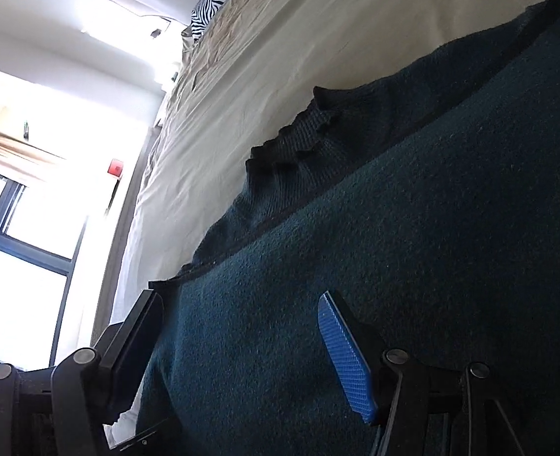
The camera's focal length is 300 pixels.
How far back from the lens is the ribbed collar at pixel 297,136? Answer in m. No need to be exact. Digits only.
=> 0.27
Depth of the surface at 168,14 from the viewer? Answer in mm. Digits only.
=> 1450
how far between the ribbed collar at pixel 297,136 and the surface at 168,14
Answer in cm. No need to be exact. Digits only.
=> 184
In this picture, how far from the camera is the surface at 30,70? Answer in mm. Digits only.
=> 1456
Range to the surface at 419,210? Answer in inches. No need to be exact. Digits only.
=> 6
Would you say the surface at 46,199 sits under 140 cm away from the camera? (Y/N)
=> N
